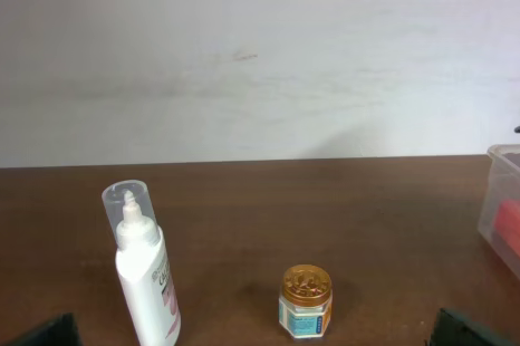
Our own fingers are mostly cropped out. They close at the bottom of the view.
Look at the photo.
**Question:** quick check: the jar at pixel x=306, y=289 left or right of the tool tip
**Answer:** Right!

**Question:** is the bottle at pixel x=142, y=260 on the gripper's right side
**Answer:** No.

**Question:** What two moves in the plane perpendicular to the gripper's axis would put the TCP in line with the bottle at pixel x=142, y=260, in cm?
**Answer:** Move 7.7 centimetres left and 6.8 centimetres down.

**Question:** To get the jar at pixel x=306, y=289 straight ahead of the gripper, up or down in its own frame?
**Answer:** Go down.

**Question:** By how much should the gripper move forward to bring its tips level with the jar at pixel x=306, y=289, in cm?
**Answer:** 15.3 centimetres along the approach axis.

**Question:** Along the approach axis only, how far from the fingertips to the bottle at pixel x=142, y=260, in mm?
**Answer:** Around 127 millimetres forward.

